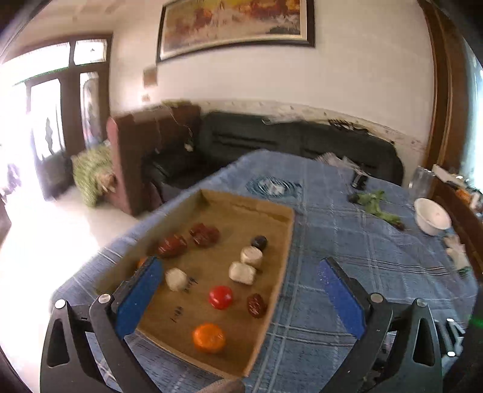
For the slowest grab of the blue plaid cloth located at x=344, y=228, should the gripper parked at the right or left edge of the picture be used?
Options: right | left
left
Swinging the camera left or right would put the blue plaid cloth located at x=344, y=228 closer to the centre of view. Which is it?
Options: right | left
right
